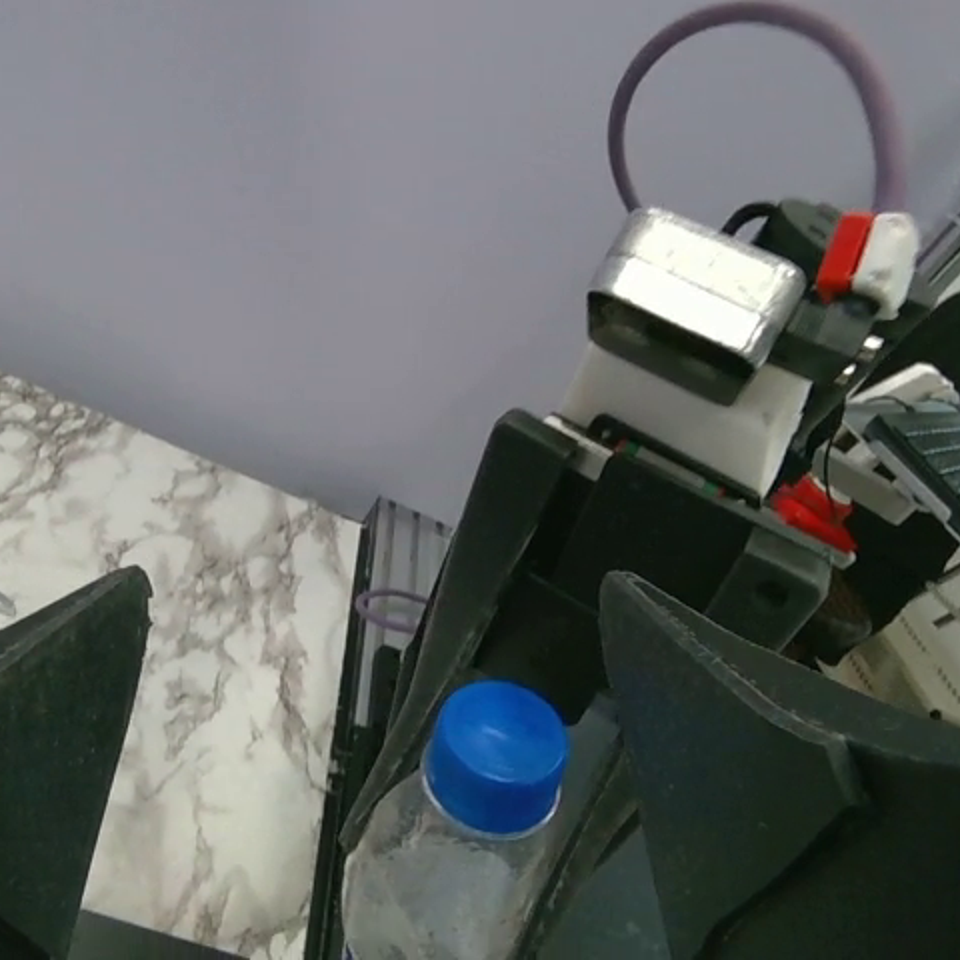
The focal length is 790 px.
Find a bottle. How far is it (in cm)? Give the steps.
Position in the image: (445, 871)
Edges: (385, 797), (542, 875)
Size in the image = √((542 - 385)² + (875 - 797)²) = 175 px
Real size ≈ 4.2 cm
Depth = focal length · real size / size in the image = 790 · 4.2 / 175 = 19.0 cm
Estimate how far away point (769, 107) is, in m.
0.62
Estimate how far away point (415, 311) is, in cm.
73.5
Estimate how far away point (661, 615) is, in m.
0.12
